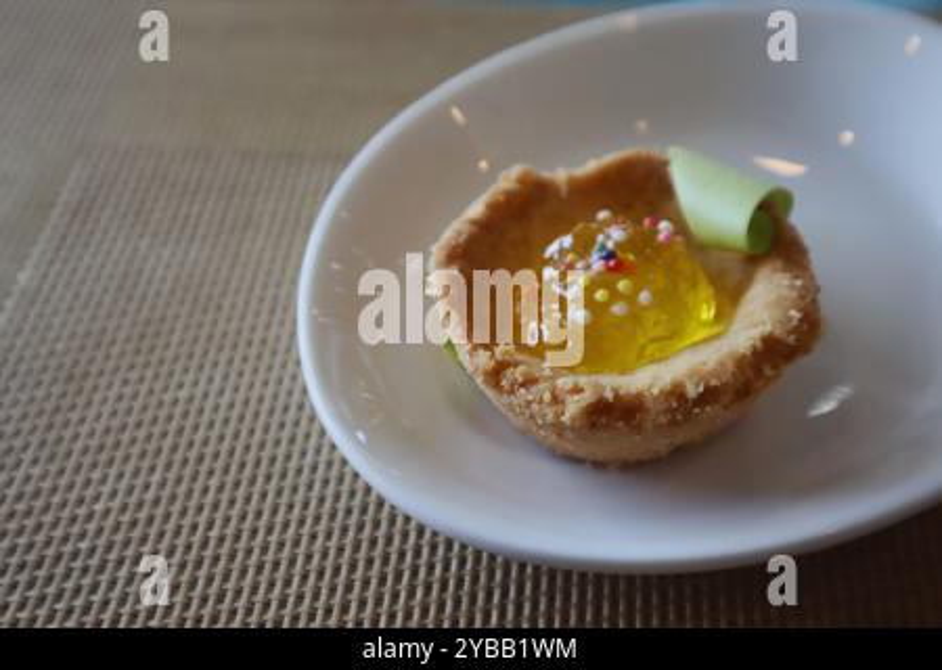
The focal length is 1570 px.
**Estimate how far from the lens the green rolled garnish at 727,202 is.**
11.3 inches.

**Give your best guess for how wide the yellow jelly filling at 633,292 is.**
1.4 inches.

**How far should the jaws open to grab the mini tart at 652,386?**
2.5 inches.

**Is the breadth of the green rolled garnish at 727,202 smaller than 1 inch?**
Yes.

